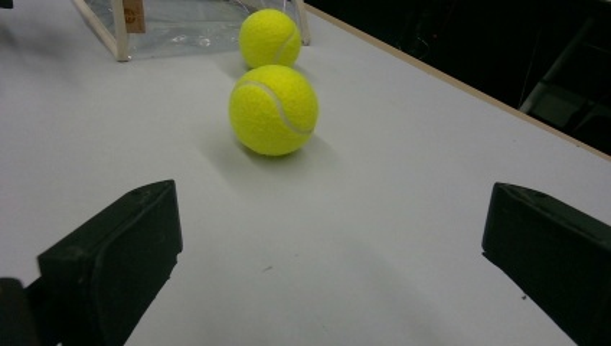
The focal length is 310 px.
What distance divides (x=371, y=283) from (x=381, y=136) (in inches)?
6.33

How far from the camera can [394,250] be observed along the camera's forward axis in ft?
0.663

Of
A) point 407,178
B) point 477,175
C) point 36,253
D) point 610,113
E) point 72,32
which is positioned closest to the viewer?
point 36,253

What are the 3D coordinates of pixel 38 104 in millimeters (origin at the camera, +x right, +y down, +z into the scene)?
(-209, -53, 244)

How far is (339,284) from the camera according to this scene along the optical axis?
176mm

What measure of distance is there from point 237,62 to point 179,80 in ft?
0.259

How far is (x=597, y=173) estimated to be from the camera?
32.5 centimetres

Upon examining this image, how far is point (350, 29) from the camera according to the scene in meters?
0.623

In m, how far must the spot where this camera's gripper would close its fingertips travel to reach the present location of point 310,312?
0.083

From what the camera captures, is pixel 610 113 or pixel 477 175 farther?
pixel 610 113

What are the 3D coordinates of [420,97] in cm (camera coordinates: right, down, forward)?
(14.2, -9.3, 38.6)

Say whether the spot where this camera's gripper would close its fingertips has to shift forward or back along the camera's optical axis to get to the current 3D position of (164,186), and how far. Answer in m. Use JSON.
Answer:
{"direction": "back", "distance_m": 0.030}

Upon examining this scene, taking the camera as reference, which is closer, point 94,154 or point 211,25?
point 94,154

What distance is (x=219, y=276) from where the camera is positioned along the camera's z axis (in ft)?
0.549

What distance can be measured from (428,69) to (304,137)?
38.1cm

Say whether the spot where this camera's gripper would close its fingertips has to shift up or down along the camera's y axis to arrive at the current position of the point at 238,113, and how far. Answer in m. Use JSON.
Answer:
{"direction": "up", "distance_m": 0.047}

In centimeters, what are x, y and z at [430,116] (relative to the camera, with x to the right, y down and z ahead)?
(14.1, -6.4, 35.3)

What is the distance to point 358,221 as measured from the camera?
0.215 metres

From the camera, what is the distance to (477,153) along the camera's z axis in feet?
1.022

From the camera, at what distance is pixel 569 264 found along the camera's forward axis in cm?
6.5

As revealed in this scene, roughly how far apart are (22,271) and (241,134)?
137 millimetres

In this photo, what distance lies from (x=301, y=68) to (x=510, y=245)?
1.125ft

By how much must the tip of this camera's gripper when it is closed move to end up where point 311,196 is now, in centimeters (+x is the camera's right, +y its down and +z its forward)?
(-0.4, 1.1, 11.1)

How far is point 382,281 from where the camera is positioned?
0.601ft

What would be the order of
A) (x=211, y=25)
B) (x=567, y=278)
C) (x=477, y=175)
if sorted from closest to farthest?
(x=567, y=278)
(x=477, y=175)
(x=211, y=25)

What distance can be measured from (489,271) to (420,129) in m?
0.165

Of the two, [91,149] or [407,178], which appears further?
[407,178]
